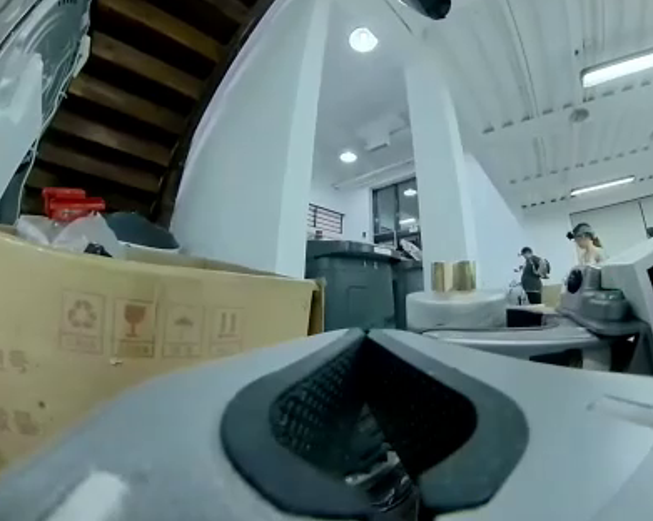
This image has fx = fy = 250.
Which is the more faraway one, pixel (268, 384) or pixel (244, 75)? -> pixel (244, 75)
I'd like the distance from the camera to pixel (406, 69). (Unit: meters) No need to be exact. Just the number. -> 1.4
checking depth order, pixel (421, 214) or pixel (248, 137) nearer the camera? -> pixel (248, 137)
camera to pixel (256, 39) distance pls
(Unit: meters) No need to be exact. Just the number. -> 1.4
